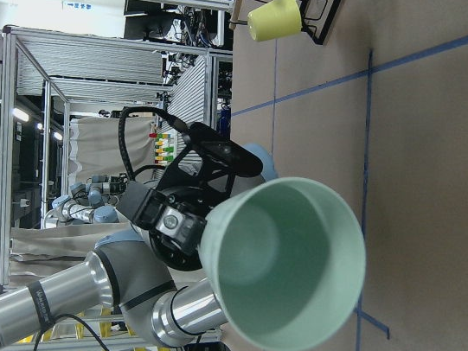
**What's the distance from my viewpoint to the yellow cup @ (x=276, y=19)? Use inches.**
28.7 inches

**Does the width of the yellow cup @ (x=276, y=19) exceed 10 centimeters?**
no

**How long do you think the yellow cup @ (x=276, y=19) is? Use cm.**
9.5 centimeters

